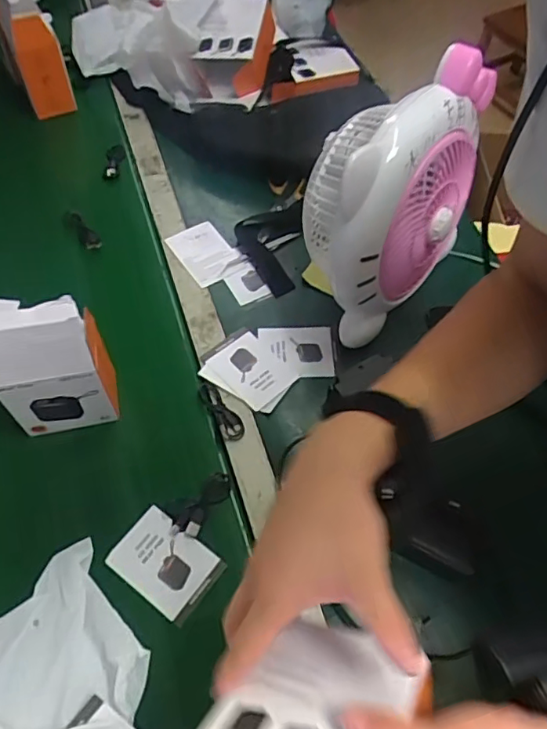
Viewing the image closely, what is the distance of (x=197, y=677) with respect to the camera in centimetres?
50.0

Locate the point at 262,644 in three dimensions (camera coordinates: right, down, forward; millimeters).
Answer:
(-6, 157, 309)

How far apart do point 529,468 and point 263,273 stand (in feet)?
1.294

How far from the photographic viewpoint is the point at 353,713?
0.299m

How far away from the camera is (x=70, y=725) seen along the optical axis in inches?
17.83

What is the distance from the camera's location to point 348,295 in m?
0.573

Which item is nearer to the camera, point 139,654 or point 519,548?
point 139,654

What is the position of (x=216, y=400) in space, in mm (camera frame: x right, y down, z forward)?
(-64, 40, 627)

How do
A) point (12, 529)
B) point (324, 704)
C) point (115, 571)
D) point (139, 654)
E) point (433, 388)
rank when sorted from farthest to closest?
point (12, 529) → point (115, 571) → point (139, 654) → point (433, 388) → point (324, 704)

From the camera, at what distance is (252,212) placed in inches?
30.68

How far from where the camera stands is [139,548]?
55.3cm

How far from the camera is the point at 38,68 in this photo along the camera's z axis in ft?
2.677

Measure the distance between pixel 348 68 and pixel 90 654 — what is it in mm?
847

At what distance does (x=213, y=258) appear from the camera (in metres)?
0.738

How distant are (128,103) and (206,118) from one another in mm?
175

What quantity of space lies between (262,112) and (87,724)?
76.8 cm

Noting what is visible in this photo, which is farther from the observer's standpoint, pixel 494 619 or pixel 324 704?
pixel 494 619

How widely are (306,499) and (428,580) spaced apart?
0.287 m

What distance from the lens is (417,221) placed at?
0.566 m

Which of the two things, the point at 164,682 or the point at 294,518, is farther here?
the point at 164,682

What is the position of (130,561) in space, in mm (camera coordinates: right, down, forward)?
(-141, 194, 545)

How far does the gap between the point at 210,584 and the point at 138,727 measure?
12.8 centimetres

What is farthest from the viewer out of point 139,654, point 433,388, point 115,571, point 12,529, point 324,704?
point 12,529
